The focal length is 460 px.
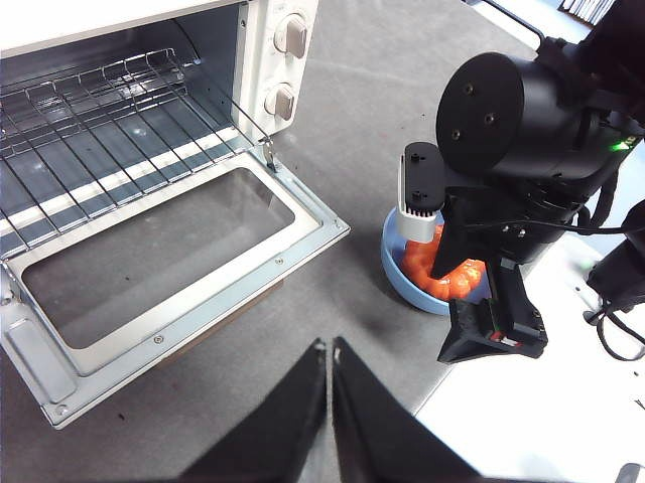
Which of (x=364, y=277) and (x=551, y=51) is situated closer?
(x=551, y=51)

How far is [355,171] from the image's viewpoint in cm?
57.3

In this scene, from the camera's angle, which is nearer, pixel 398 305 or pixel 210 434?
pixel 210 434

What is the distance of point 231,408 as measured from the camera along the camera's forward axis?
37.2 cm

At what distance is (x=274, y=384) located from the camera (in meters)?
0.392

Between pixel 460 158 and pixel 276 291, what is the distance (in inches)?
9.49

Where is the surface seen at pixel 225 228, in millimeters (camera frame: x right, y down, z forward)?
(-109, -14, 475)

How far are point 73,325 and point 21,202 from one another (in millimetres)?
130

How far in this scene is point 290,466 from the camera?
2.66 inches

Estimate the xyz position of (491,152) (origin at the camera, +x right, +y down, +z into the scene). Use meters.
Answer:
(0.086, -0.048, 0.246)

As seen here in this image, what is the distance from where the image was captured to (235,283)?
391mm

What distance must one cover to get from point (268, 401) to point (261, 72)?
41.1cm

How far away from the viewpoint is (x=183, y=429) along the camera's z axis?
13.95 inches

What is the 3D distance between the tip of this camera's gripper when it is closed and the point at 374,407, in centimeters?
5.1

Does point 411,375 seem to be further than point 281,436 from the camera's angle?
Yes

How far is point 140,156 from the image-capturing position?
49.2 cm

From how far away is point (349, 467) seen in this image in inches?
3.27

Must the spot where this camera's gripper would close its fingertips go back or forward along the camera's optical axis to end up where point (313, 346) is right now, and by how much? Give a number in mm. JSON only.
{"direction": "back", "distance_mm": 23}

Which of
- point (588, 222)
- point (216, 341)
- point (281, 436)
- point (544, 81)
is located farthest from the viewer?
point (216, 341)

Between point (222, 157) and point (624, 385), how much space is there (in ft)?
1.587

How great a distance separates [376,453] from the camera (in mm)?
70

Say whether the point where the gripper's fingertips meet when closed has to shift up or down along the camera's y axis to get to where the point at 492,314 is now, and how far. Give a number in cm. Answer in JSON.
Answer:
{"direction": "down", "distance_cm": 2.5}

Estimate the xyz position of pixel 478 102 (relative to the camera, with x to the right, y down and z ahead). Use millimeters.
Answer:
(80, -76, 249)

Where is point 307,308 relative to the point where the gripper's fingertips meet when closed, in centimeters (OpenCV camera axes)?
(-2.2, 3.8, 31.1)

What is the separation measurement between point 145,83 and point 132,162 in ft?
0.383

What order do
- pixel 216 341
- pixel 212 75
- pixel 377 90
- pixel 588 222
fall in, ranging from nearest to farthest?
1. pixel 588 222
2. pixel 216 341
3. pixel 212 75
4. pixel 377 90

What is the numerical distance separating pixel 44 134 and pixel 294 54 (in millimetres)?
275
